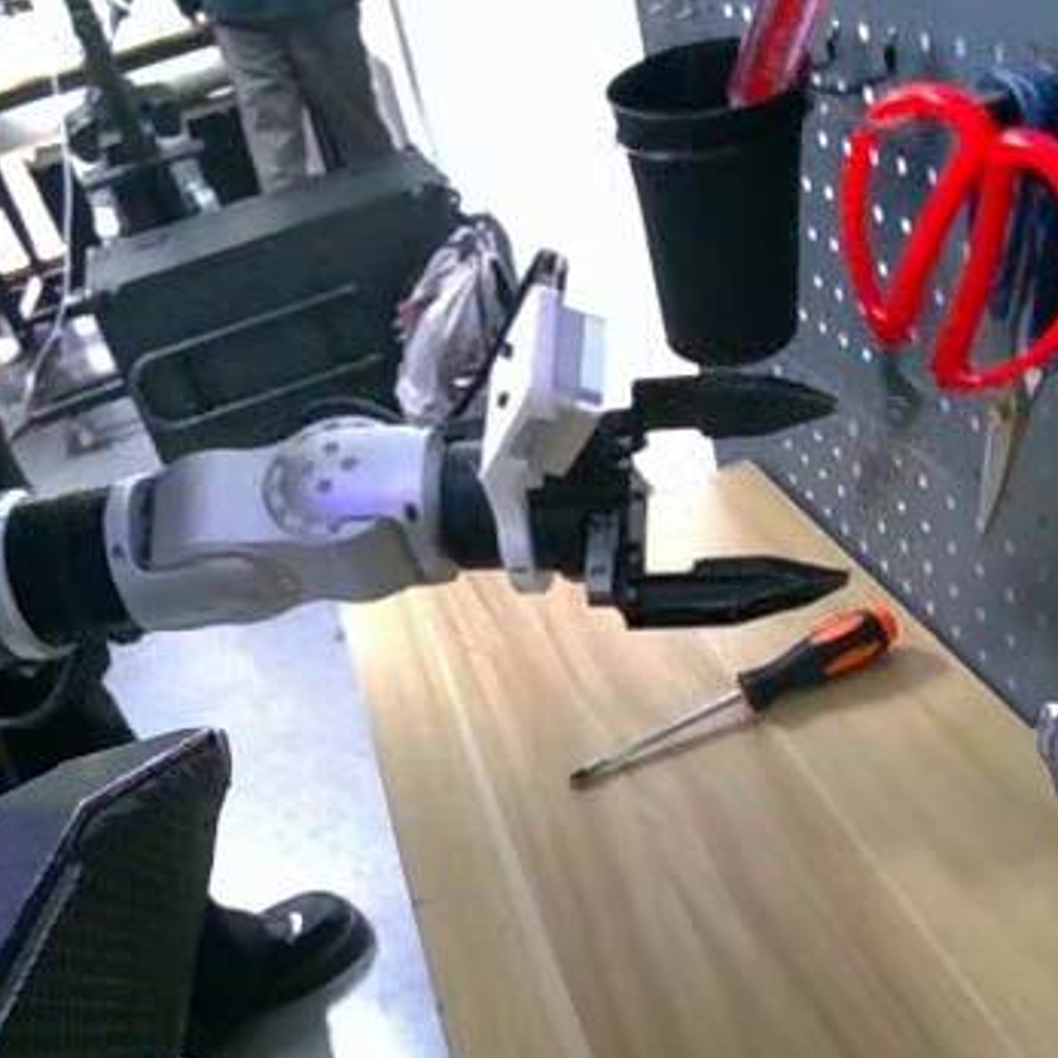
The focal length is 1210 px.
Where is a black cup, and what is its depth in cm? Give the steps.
Pixel: (718, 163)
Edge pixels: (695, 42), (770, 351)
Apparent size = sqrt((770 - 695)**2 + (351 - 42)**2) = 318 px
True size ~ 12.8 cm
Depth = focal length * true size / apparent size = 1210 * 12.8 / 318 = 48.7 cm
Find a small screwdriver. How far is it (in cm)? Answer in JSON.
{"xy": [846, 641], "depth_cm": 59.4}
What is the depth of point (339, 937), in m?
1.375
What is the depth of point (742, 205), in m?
0.472
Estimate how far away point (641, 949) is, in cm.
49.0
